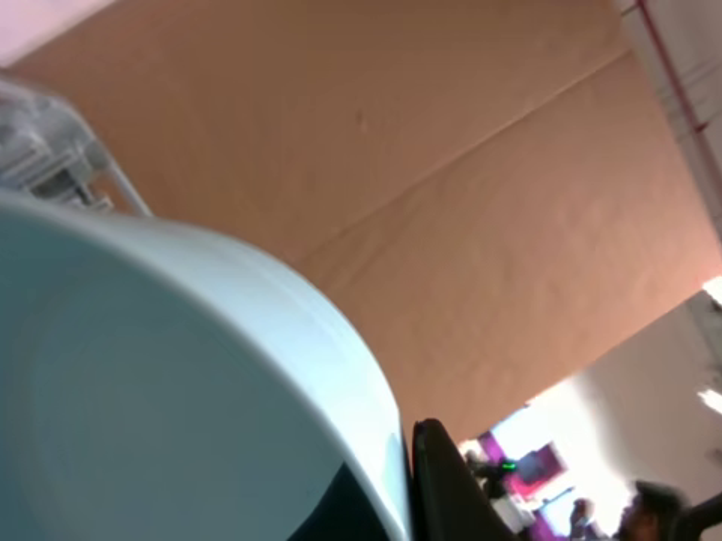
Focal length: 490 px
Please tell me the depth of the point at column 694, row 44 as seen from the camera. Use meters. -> 2.870 m.
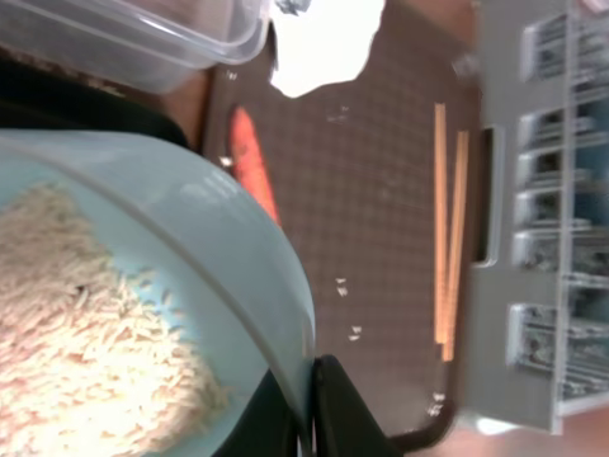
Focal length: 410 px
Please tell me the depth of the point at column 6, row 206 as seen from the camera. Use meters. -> 0.114 m.
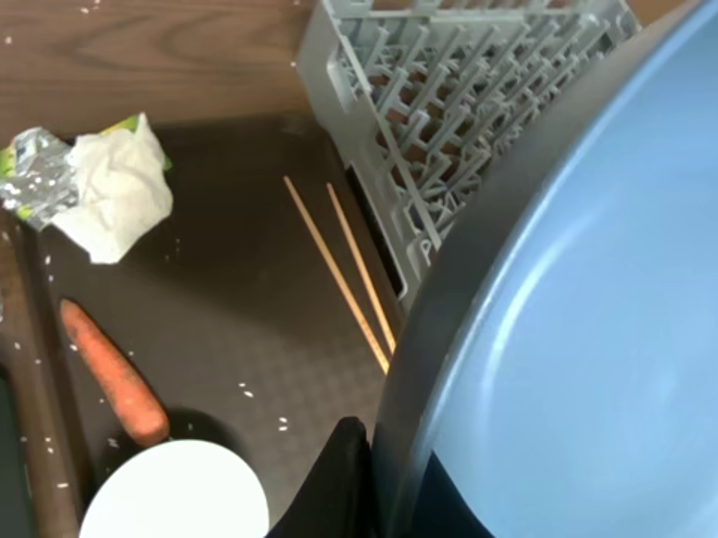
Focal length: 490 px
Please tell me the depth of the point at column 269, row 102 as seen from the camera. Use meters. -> 0.537 m.
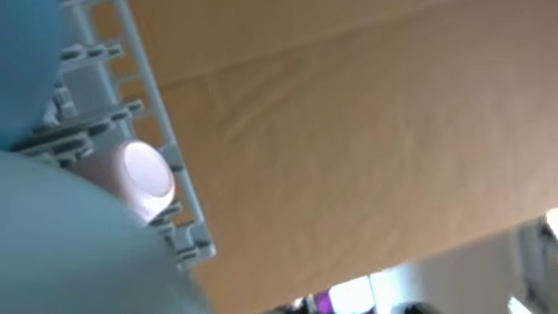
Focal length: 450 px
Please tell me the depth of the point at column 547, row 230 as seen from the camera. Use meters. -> 3.461 m.
